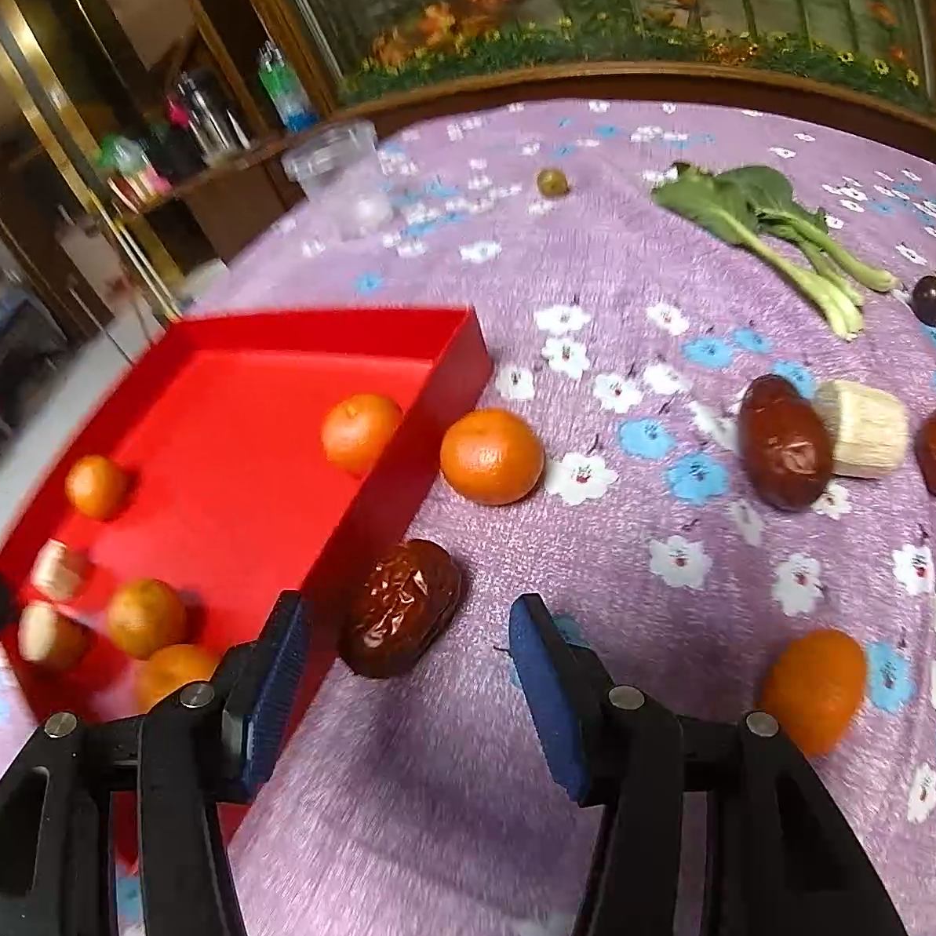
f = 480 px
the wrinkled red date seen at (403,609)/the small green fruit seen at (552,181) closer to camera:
The wrinkled red date.
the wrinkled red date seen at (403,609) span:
4.4 centimeters.
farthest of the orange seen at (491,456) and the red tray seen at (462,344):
The red tray.
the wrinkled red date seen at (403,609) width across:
2.7 centimeters.
